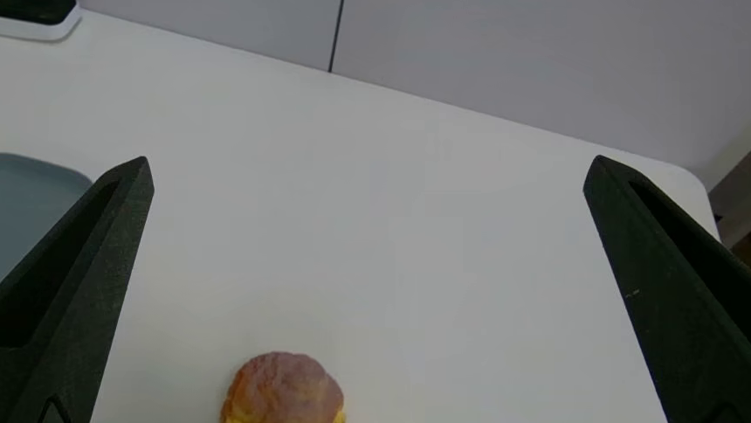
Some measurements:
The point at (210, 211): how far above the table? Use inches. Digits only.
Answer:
0.0
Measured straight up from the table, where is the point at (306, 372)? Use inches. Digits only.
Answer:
2.3
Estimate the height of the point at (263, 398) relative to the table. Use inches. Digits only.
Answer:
2.2
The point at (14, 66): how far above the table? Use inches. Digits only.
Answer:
0.0
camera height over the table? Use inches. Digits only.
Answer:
14.7
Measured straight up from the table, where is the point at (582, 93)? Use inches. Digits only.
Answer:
2.0
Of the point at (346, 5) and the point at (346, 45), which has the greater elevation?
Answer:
point at (346, 5)
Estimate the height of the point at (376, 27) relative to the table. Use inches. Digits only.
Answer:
2.5
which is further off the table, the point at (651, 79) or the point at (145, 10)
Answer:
point at (651, 79)
